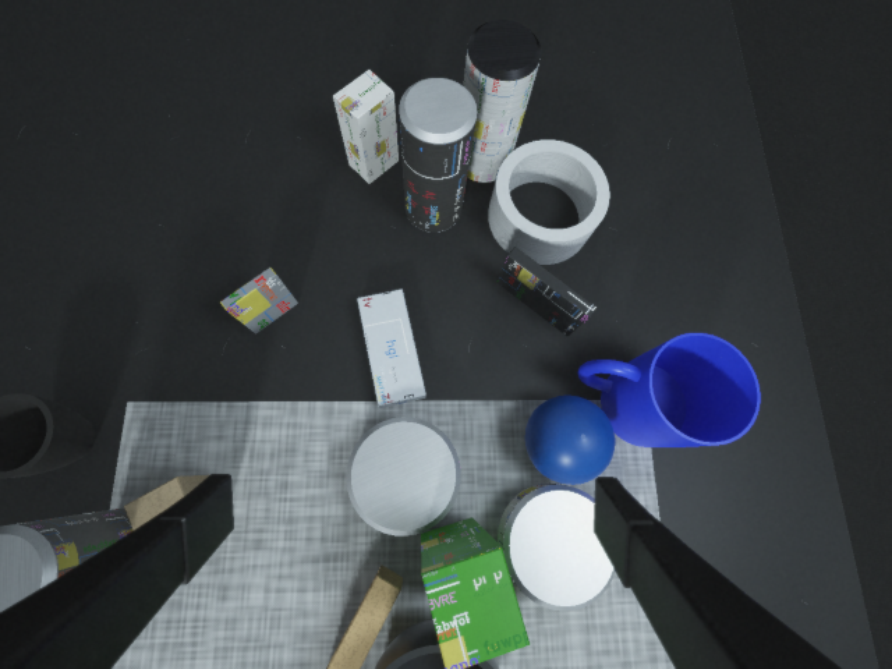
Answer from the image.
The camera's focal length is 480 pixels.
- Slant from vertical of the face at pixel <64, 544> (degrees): 0
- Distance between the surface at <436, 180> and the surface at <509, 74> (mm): 87
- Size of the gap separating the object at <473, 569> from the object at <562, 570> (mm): 12
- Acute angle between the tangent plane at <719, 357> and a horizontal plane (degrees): 90
